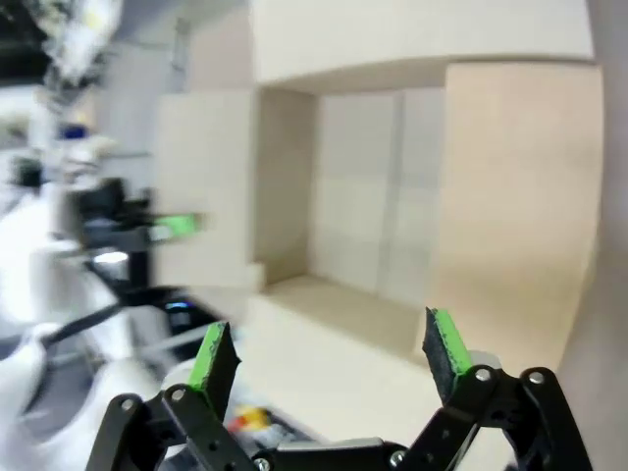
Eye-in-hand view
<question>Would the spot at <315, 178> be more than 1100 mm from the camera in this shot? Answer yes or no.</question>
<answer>no</answer>
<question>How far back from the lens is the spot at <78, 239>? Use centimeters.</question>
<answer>39.9</answer>
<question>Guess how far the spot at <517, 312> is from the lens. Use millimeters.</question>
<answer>229</answer>
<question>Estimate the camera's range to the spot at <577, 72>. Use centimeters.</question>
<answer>17.0</answer>
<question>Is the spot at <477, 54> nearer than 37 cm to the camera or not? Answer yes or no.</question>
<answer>yes</answer>
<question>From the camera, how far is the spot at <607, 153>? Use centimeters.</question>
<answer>23.6</answer>
